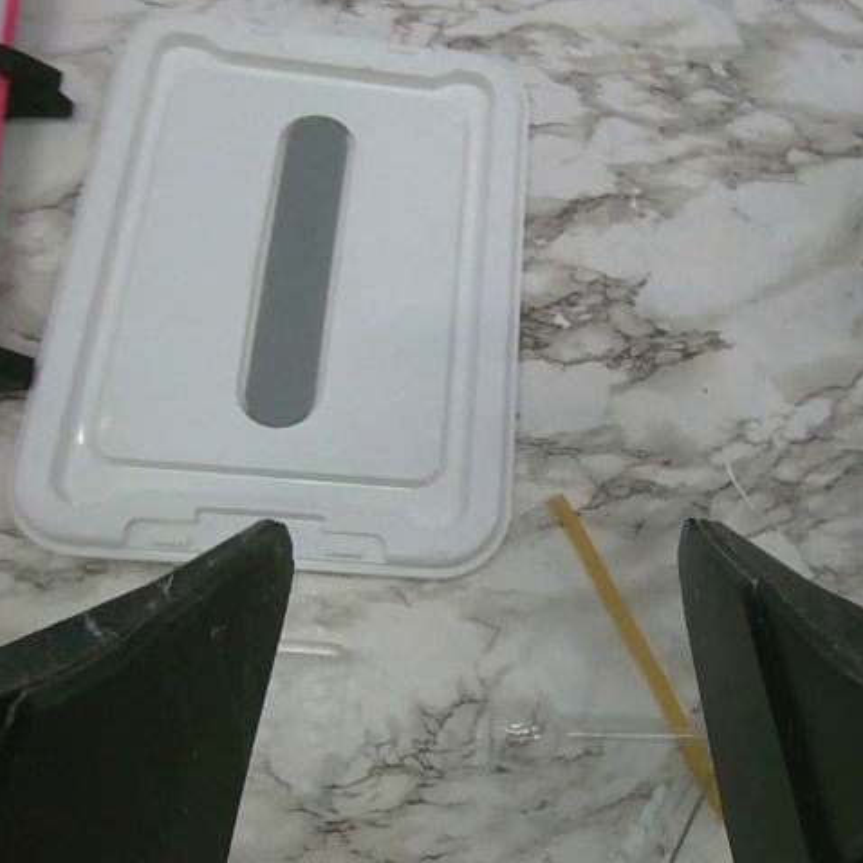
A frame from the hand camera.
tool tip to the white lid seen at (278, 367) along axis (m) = 0.174
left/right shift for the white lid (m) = left by 0.105
